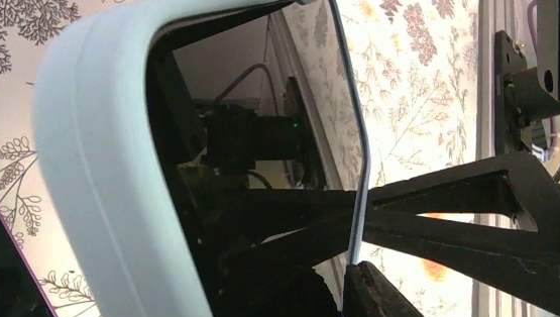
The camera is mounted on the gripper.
<question>Work out how far the surface at 526,189 is from the camera's viewpoint. In centimeters, please.</question>
<answer>14.7 cm</answer>
<question>Compute the depth of the surface at 508,117 in camera coordinates. In centimeters, please.</question>
<answer>50.4 cm</answer>
<question>For this image, determine the depth of the surface at 353,29. In centimeters, please.</question>
<answer>36.3 cm</answer>
<question>dist the surface at 467,29 to the surface at 515,108, in centimeters?</question>
<answer>10.9 cm</answer>
<question>The surface at 26,251 and the surface at 515,108: which is further from the camera?</question>
<answer>The surface at 515,108</answer>
<question>How far is the surface at 496,190 from where the picture was taken, in centimeters?</question>
<answer>16.0 cm</answer>
<question>If I'm looking through this camera, how far away is the surface at 467,29, in centimeters?</question>
<answer>52.2 cm</answer>
